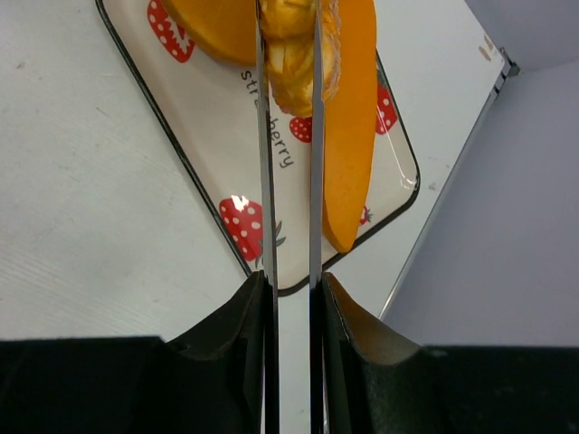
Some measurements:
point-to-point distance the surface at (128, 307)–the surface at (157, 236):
7cm
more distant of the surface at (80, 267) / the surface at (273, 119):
The surface at (273, 119)
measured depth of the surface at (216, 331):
8cm
